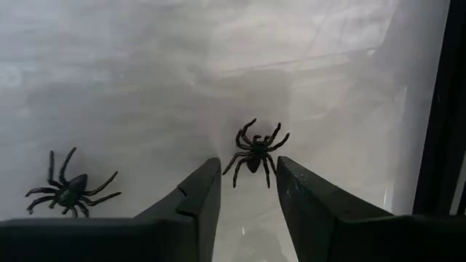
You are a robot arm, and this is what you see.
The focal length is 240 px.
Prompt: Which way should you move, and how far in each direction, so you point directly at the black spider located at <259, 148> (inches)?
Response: right 0.1 / up 0.5

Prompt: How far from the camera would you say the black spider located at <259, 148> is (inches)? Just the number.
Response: 4.0

